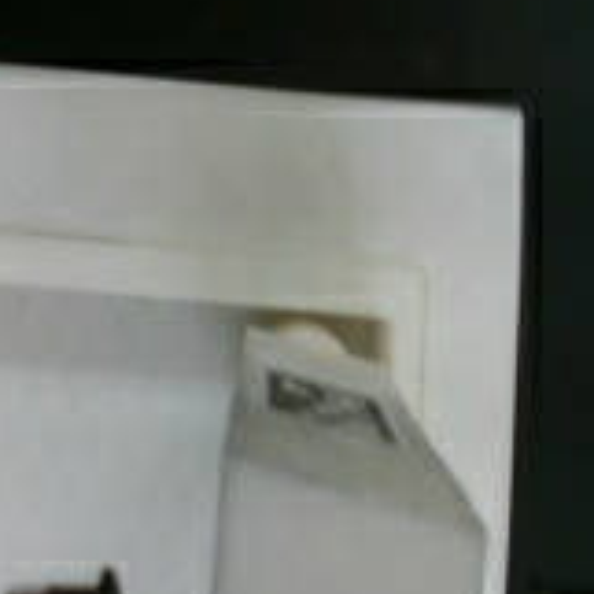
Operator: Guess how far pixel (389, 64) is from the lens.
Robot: Around 6.1 in.
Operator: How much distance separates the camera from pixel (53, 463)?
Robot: 6.1 in from the camera.
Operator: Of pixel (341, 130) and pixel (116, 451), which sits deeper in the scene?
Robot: That would be pixel (116, 451).
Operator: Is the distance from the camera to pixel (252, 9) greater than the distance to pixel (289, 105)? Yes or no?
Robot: yes
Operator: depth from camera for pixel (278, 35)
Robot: Around 6.1 in.
